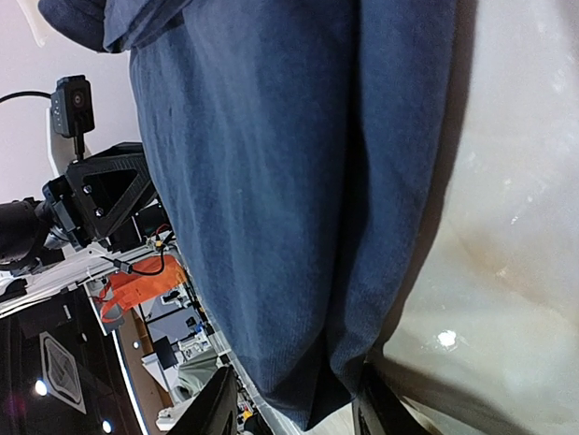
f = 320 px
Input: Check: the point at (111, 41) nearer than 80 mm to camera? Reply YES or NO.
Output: NO
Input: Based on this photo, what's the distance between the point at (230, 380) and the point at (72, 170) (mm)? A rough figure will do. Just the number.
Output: 216
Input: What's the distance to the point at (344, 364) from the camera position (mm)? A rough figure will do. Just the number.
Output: 74
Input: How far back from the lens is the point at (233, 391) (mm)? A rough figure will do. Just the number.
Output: 87
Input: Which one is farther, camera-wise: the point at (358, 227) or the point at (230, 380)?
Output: point at (230, 380)
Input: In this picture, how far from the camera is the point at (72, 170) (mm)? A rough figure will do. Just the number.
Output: 210
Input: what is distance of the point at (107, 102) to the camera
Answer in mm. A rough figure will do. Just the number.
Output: 614
